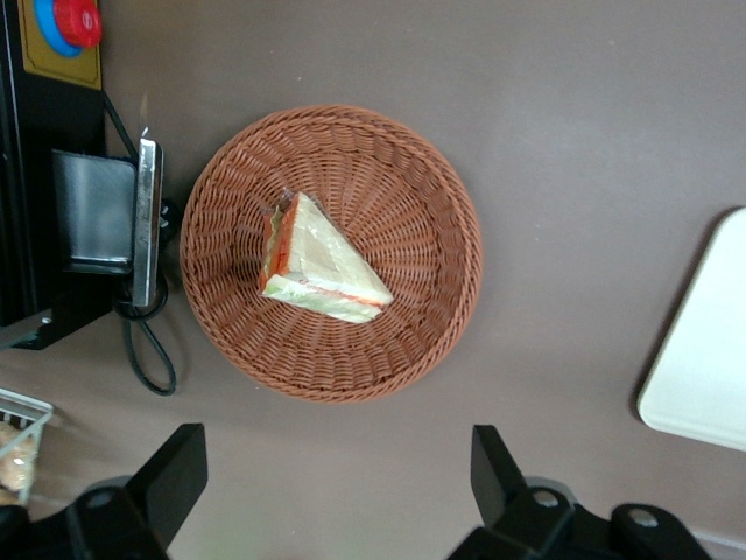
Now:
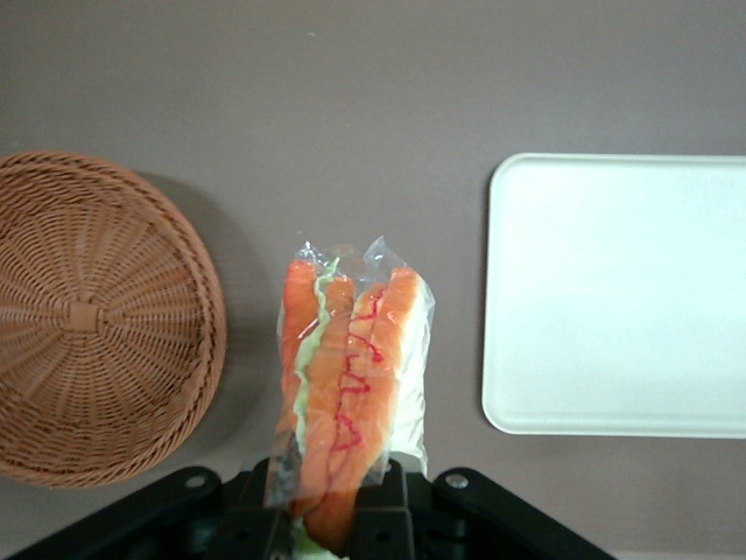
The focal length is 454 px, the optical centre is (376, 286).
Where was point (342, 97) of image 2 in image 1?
[618, 113]
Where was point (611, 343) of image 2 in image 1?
out of view
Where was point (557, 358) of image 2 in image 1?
[710, 378]
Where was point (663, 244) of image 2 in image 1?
out of view
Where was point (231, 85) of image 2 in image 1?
[521, 74]
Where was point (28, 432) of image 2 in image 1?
[265, 343]
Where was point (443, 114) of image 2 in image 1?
[701, 152]
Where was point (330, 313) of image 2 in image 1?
out of view
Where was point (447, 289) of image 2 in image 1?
[642, 303]
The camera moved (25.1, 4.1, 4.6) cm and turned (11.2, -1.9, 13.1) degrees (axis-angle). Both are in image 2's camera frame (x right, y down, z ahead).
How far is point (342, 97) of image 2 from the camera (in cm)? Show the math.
Same point in image 1: (618, 113)
Lens distortion: small
Corrected for the turn = (618, 113) rotated by (-11.2, 1.9, -13.1) degrees = (588, 158)
Disparity in x = 588 - 342 = 246 px
Pixels from centre = 588 - 376 = 212 px
Depth = (focal length × move right - pixels from centre × move ahead) / disparity = (454 × 25.1 - 212 × 4.6) / 246 = (11395.4 - 975.2) / 246 = 10420.2 / 246 = 42.4 cm
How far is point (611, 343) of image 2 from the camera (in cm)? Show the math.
Same point in image 1: out of view, so can't triangulate
Estimated depth ≈ 43.5 cm
